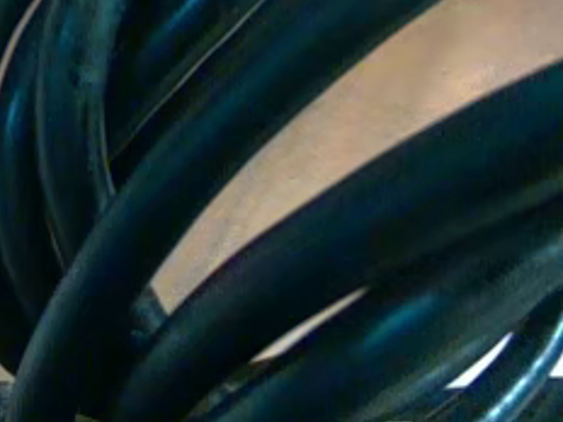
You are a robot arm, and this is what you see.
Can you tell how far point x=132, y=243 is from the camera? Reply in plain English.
7.2 cm from the camera.
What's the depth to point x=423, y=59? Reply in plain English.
It's about 60.4 cm away.
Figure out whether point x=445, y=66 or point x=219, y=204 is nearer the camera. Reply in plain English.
Looks like point x=219, y=204.
